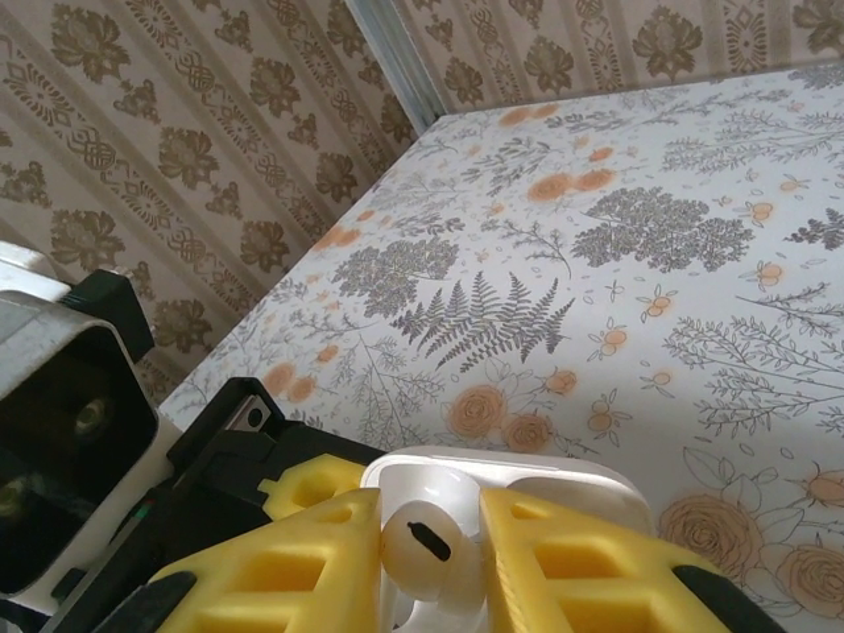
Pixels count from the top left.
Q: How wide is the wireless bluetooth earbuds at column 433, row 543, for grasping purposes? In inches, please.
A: roughly 0.5 inches
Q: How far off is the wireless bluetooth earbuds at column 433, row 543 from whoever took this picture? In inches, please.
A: roughly 3.4 inches
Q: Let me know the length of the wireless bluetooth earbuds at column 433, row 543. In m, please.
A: roughly 0.022 metres
